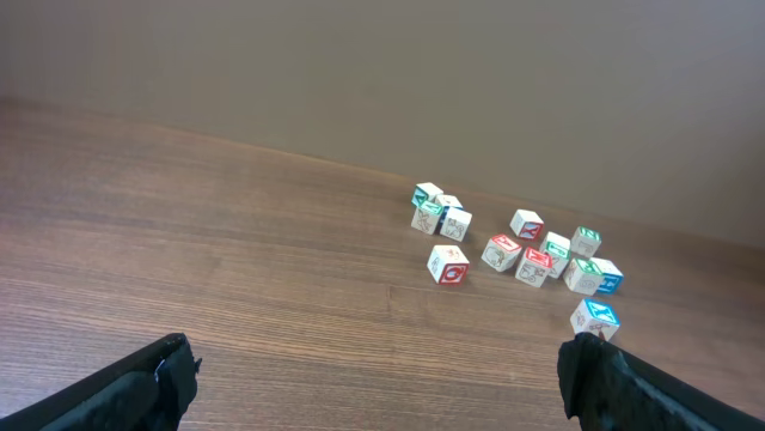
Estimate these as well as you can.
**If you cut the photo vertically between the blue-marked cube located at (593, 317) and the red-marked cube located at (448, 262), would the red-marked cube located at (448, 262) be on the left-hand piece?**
Yes

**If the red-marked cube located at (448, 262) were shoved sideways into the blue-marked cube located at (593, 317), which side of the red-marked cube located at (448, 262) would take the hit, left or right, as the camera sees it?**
Right

